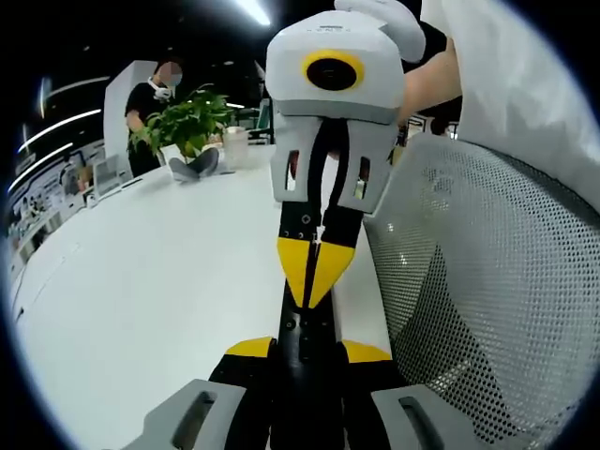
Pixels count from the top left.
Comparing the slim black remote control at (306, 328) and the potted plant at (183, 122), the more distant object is the potted plant.
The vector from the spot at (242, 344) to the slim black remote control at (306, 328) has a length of 4.3 cm.
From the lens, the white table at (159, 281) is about 16.4 cm away.
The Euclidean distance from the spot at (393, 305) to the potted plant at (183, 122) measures 69.0 cm.
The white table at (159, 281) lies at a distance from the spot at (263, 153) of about 92.2 cm.
